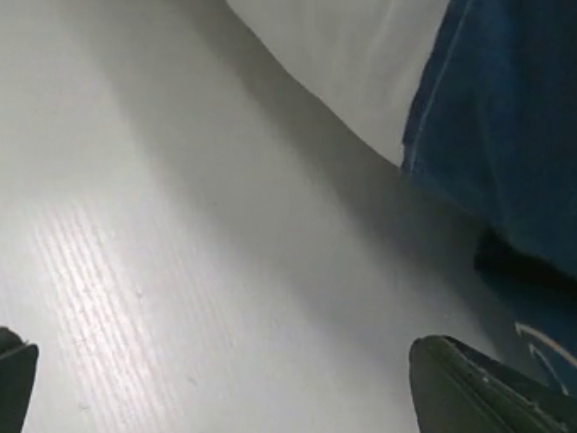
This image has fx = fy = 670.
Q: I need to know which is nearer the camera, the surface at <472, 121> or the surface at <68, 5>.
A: surface at <472, 121>
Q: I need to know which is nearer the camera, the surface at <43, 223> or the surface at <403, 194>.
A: surface at <43, 223>
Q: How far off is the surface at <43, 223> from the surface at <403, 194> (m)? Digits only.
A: 0.237
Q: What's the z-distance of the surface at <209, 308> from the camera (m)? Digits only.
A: 0.403
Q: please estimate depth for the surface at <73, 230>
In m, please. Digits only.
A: 0.397
